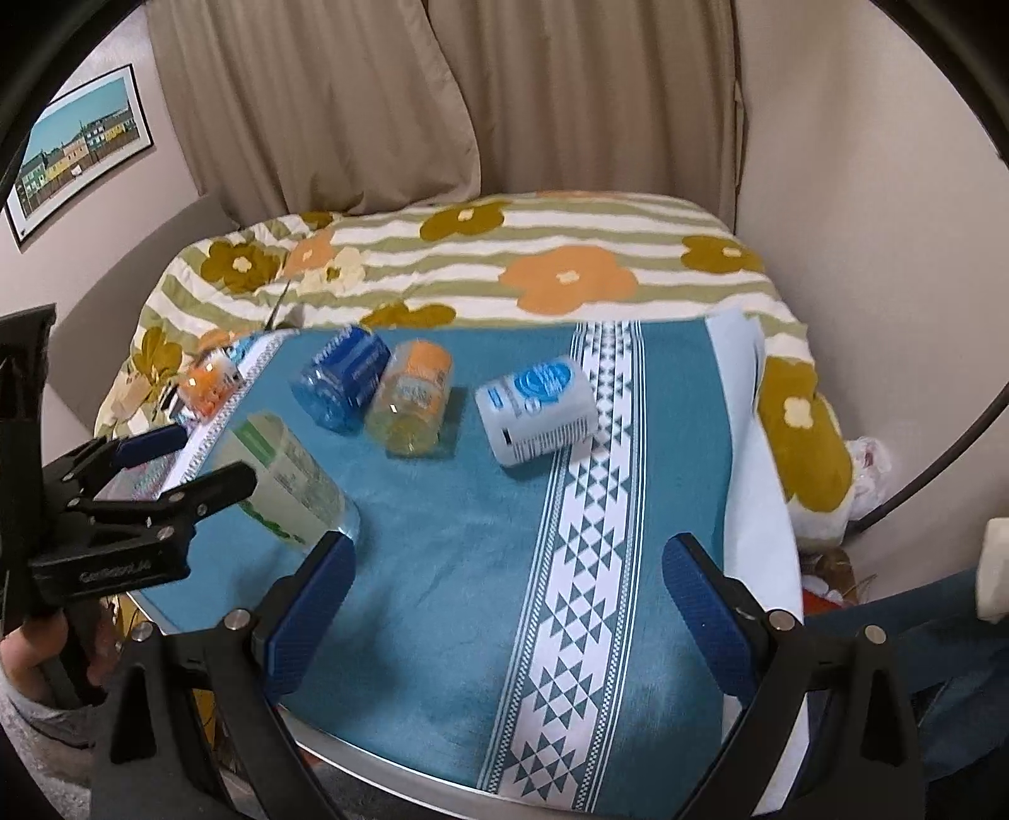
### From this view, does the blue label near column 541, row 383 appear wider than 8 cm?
No.

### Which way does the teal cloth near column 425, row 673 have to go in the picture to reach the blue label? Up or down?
Up.

